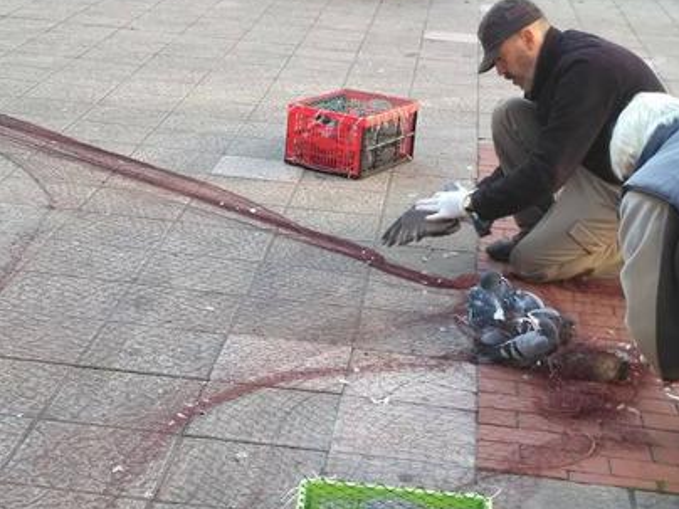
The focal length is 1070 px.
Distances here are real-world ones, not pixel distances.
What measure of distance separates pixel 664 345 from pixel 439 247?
77.5 inches

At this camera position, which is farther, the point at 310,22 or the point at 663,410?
the point at 310,22

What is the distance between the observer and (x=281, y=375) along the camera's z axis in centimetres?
417

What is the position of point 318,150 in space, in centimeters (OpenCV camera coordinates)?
(-13, -63, 649)

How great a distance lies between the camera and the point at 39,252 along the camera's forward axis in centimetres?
504

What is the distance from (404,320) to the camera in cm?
474

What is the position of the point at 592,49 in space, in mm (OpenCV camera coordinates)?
(1102, -893, 4722)

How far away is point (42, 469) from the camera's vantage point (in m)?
3.46

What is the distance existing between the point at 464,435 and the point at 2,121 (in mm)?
4239

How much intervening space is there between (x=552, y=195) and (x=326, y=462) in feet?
6.82

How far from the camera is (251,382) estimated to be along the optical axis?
411cm

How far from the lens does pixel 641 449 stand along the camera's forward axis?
3897mm

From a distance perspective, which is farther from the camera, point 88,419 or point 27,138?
point 27,138

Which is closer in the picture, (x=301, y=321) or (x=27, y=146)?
(x=301, y=321)

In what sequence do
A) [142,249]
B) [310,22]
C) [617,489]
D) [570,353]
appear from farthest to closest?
[310,22] → [142,249] → [570,353] → [617,489]

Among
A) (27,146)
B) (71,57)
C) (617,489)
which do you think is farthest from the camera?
(71,57)

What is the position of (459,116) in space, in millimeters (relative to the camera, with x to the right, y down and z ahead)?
(890, -1022, 7997)

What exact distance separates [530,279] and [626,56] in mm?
1158

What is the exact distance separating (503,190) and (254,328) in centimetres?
128

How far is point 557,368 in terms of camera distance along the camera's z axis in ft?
14.3

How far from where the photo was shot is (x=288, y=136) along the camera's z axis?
6.55 meters

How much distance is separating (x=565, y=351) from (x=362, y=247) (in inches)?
54.9

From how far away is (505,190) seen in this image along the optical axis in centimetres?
483
